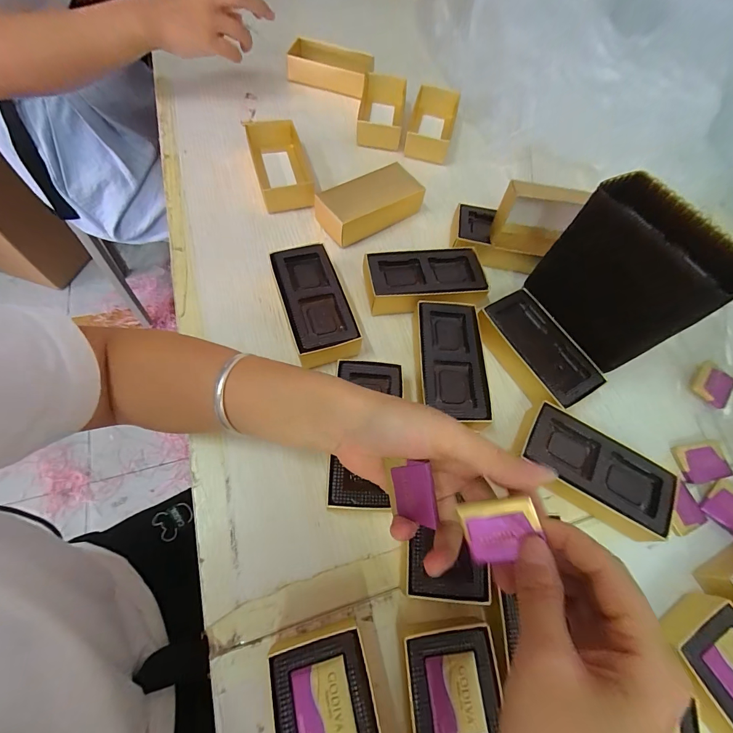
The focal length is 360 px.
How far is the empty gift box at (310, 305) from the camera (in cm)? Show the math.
Edge pixels: (299, 247), (334, 361)
Physical size ~ 11.1 cm
Size in the image = sqrt((334 - 299)**2 + (361 - 247)**2) = 119 px
Distance from the camera = focal length * physical size / size in the image = 360 * 11.1 / 119 = 33.6 cm
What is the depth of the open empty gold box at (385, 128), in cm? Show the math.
Edge pixels: (386, 75), (376, 149)
Physical size ~ 10.1 cm
Size in the image = sqrt((386 - 376)**2 + (149 - 75)**2) = 75 px
Distance from the camera = focal length * physical size / size in the image = 360 * 10.1 / 75 = 48.5 cm
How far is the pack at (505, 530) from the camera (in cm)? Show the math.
Edge pixels: (462, 529), (542, 529)
Physical size ~ 4.2 cm
Size in the image = 542 - 462 = 80 px
Distance from the camera = focal length * physical size / size in the image = 360 * 4.2 / 80 = 18.9 cm
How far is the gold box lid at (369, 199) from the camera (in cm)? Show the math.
Edge pixels: (320, 225), (418, 182)
Physical size ~ 11.9 cm
Size in the image = sqrt((418 - 320)**2 + (225 - 182)**2) = 107 px
Distance from the camera = focal length * physical size / size in the image = 360 * 11.9 / 107 = 40.0 cm
